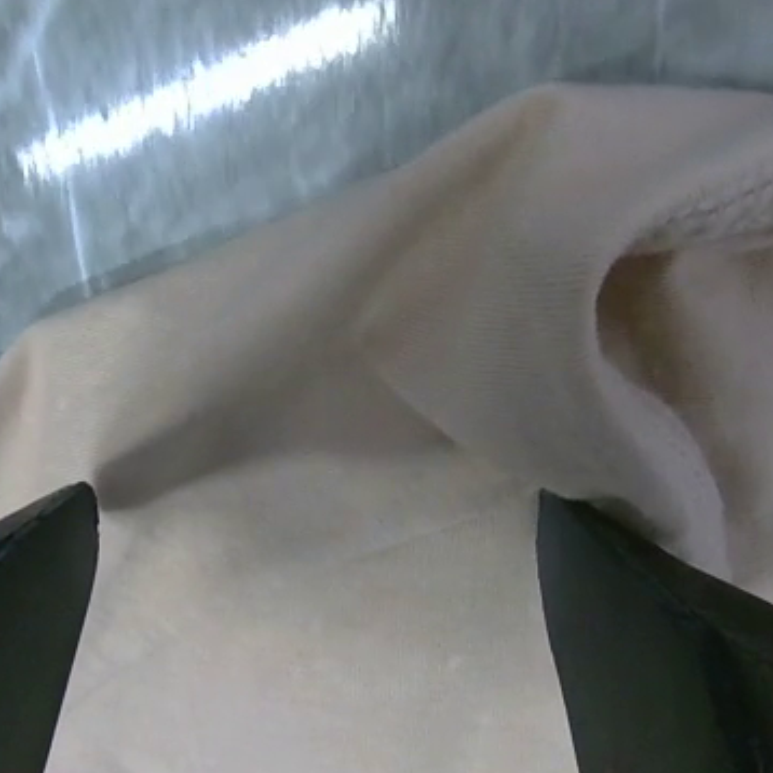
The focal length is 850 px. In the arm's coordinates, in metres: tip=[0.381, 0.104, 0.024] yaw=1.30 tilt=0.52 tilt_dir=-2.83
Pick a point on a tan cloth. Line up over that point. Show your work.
Tan cloth: at (711, 314)
Where the gripper would land: (325, 487)
Error right in the picture ≈ 0.059 m
Error up in the picture ≈ 0.039 m
Picture right, in the arm's axes = (cos(yaw), sin(yaw)) = (cos(1.30), sin(1.30)) = (0.267, 0.964)
Picture up, in the arm's axes = (-sin(yaw), cos(yaw)) = (-0.964, 0.267)
Move = error right × picture right + error up × picture up = 0.059 × (0.267, 0.964) + 0.039 × (-0.964, 0.267) = (-0.022, 0.067) m
Goal = tip + move = (0.381, 0.104) + (-0.022, 0.067) = (0.359, 0.171) m
Length of the move = √((-0.022)² + 0.067²) = 0.071 m
Lined up already (within 0.02 m)? 0.071 ≥ 0.02, so no
